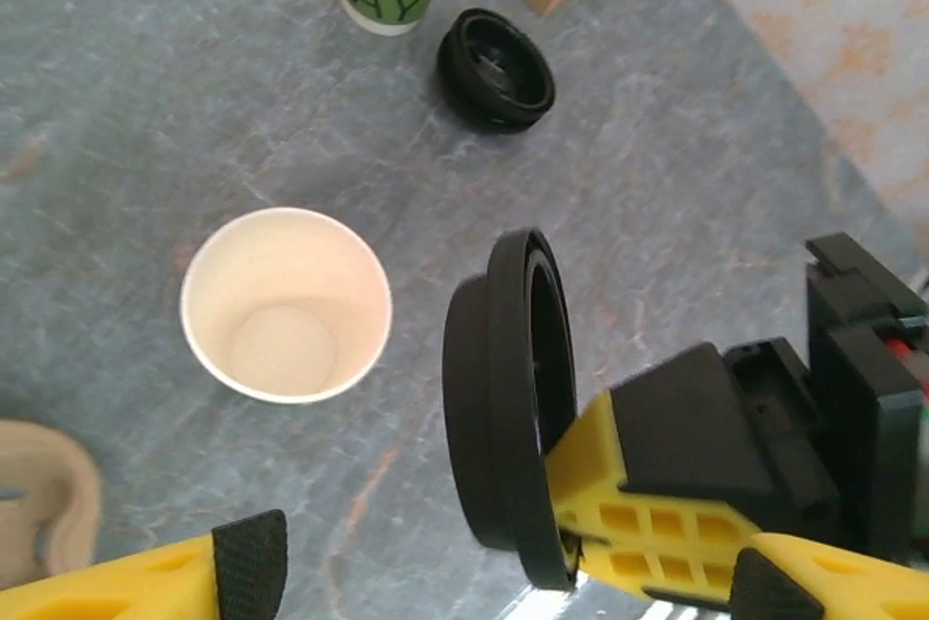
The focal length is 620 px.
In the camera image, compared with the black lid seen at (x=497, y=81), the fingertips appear lower.
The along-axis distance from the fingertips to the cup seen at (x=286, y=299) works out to 10.2 in.
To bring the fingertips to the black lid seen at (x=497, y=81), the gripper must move 0.2 in left, 1.6 in up and 16.5 in forward.
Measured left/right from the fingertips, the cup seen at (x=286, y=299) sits 4.9 in left.
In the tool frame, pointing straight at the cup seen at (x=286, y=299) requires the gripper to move down.
